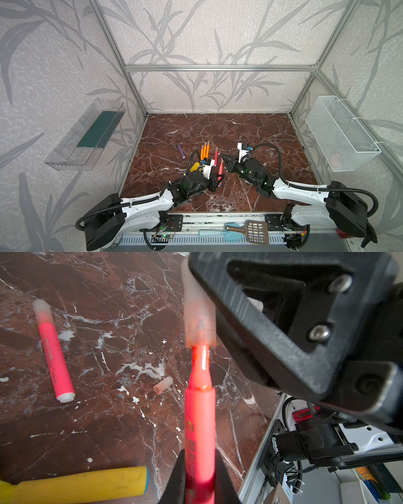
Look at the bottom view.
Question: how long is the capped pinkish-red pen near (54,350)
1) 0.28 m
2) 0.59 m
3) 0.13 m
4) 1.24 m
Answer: 3

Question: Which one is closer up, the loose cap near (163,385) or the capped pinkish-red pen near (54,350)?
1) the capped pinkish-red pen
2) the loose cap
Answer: 1

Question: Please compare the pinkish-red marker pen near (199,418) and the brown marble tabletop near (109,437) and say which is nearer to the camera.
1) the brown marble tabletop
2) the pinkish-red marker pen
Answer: 2

